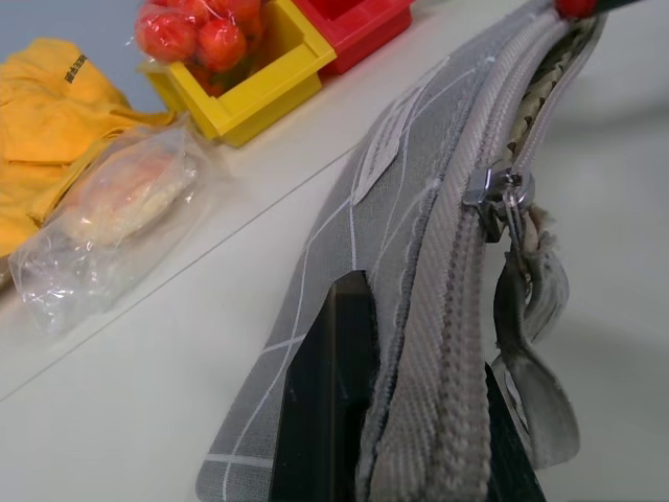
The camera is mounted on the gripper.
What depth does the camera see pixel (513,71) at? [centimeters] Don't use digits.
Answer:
Nine centimetres
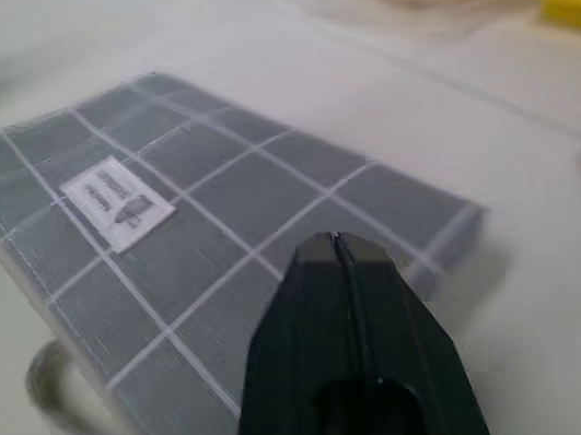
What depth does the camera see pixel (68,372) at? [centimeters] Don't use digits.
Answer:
Thirteen centimetres
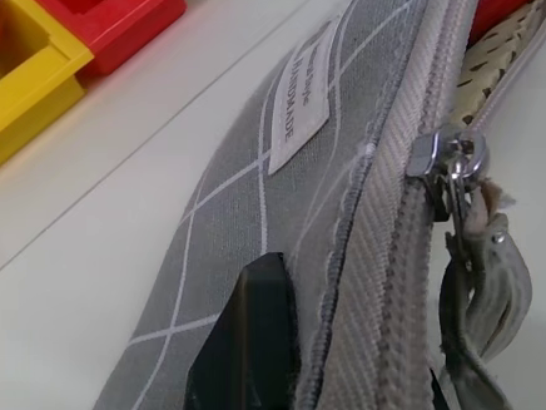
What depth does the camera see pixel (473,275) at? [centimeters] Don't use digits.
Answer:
Eight centimetres
